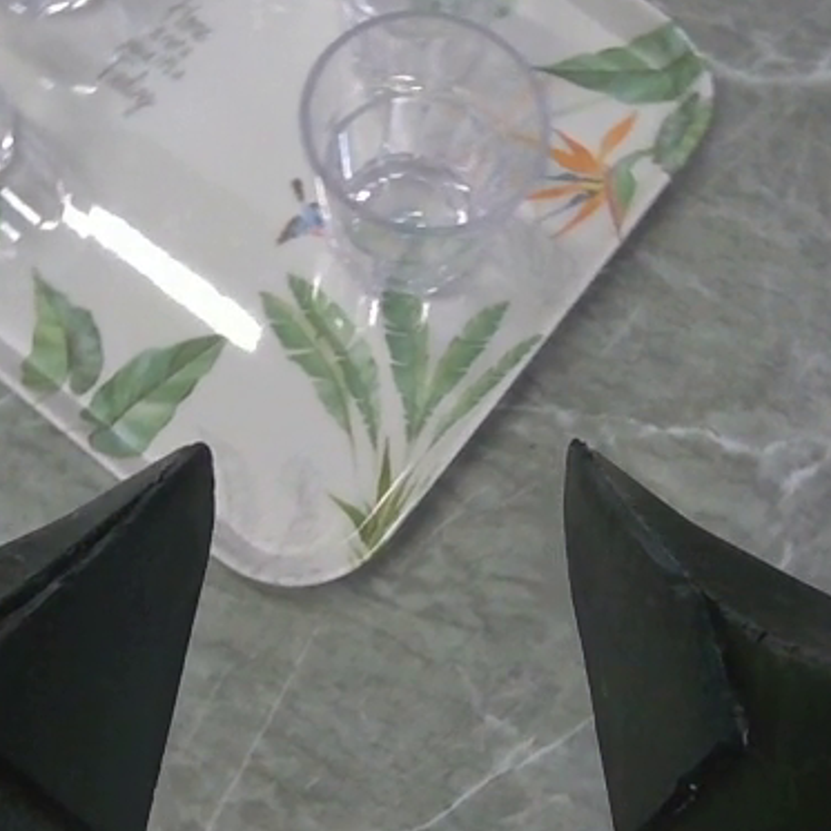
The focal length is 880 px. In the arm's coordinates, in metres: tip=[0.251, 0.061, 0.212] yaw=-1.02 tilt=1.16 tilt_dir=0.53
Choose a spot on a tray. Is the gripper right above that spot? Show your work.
Tray: at (183, 313)
Where the gripper would land: (381, 548)
Error right in the picture: about -0.082 m
Error up in the picture: about 0.094 m
Picture right, in the arm's axes = (cos(yaw), sin(yaw)) = (cos(-1.02), sin(-1.02)) = (0.523, -0.852)
Picture up, in the arm's axes = (-sin(yaw), cos(yaw)) = (0.852, 0.523)
Move = error right * picture right + error up * picture up = -0.082 * (0.523, -0.852) + 0.094 * (0.852, 0.523) = (0.037, 0.119) m
Target = tip + move = (0.251, 0.061) + (0.037, 0.119) = (0.288, 0.180) m
Length of the move = sqrt(0.037^2 + 0.119^2) = 0.125 m
Lined up (within 0.02 m)? 0.125 >= 0.02, so no
